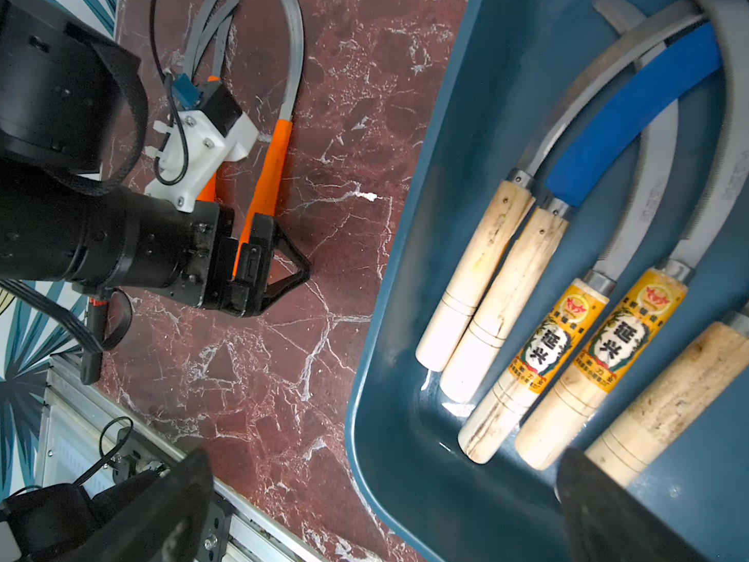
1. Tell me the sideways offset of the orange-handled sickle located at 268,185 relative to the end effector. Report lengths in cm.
Left by 10.5 centimetres
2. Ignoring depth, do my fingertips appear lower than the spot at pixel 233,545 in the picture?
No
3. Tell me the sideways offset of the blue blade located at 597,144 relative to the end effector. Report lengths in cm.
Right by 12.4 centimetres
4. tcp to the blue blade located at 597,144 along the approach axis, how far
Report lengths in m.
Approx. 0.148 metres
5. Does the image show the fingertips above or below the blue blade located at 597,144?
Below
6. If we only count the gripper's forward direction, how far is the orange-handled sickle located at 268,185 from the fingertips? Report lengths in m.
Approx. 0.252 metres
